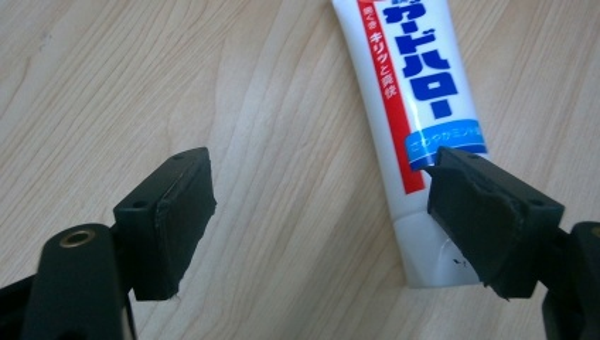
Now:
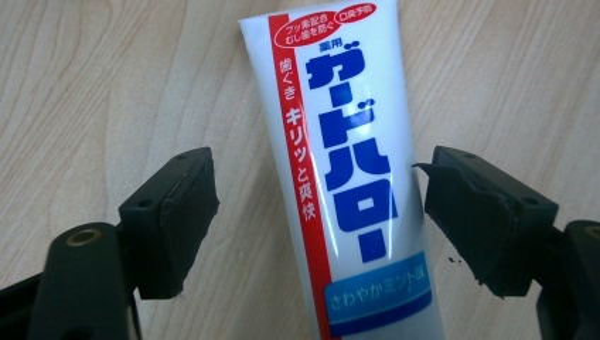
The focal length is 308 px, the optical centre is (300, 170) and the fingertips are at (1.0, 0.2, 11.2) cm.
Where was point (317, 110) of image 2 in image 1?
[393, 35]
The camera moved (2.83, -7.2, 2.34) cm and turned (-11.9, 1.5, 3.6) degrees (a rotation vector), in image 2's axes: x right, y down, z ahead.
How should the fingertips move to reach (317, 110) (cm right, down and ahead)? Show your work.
In image 1: (393, 35)
Lens distortion: small
Without the rotation = (393, 35) rotated by (11.9, -1.5, -3.6) degrees = (384, -55)
Parallax in y = -55 - 110 = -165 px
Pixels from centre = -55 - 170 = -225 px
Depth = (focal length × move down - pixels from centre × move ahead) / parallax = (308 × (-7.2) - (-225) × 2.34) / (-165) = (-2217.6 - (-526.5)) / (-165) = -1691.1 / (-165) = 10.2 cm
Right of the camera = (x - centre x) × depth / focal length = (317 - 300) × 10.2 / 308 = 0.6 cm
Down from the camera = (y - centre y) × depth / focal length = (110 - 170) × 10.2 / 308 = -2.0 cm
From the fingertips = (right, down, depth) - fingertips = (0.6, -2.0, 10.2) - (1.0, 0.2, 11.2) = (-0.4, -2.2, -1.0) cm
Is that point where the fingertips would close? no
